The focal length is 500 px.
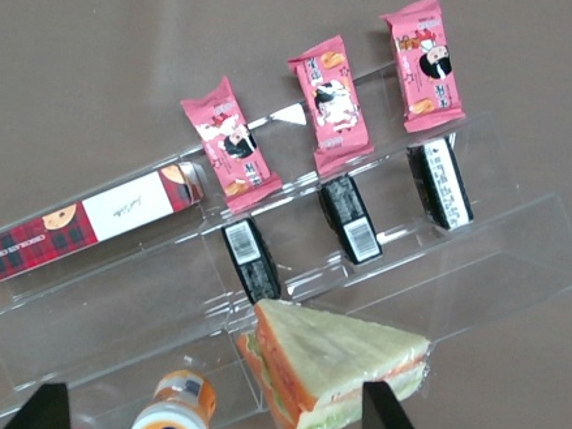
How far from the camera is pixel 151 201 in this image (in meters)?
0.44

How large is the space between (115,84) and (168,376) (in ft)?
1.06

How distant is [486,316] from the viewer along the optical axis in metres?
0.57

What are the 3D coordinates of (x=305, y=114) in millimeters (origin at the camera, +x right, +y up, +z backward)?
(20, 110, -551)

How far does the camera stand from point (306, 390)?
30.5 centimetres

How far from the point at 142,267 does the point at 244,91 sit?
0.22 metres

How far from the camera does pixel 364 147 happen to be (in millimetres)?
503

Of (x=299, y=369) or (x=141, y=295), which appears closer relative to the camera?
(x=299, y=369)

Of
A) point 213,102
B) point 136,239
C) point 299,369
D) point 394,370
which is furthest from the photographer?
point 136,239

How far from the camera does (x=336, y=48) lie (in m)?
0.49

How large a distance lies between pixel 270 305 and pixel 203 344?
197mm

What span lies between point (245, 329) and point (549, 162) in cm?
39.0

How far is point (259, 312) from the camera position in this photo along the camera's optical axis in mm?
385

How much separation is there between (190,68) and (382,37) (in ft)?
0.70

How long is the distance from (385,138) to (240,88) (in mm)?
168

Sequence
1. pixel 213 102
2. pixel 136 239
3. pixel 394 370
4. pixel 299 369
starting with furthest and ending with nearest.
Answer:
1. pixel 136 239
2. pixel 213 102
3. pixel 394 370
4. pixel 299 369

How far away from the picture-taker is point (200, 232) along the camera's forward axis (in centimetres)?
53.5

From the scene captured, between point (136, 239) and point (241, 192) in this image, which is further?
point (136, 239)

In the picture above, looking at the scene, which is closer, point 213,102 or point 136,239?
point 213,102

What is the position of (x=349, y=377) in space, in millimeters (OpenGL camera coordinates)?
(41, -106, -328)

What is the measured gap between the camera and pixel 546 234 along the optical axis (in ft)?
1.87

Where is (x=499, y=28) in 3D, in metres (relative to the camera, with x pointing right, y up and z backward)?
(0.231, 0.202, -0.558)

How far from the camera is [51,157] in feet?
1.79
